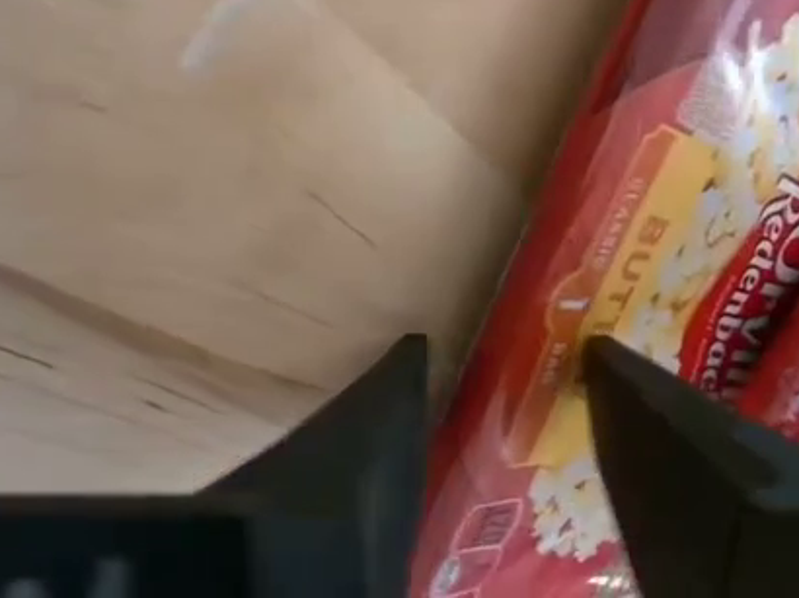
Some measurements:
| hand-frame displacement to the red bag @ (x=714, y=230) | Right 3 centimeters / up 2 centimeters / forward 1 centimeter |
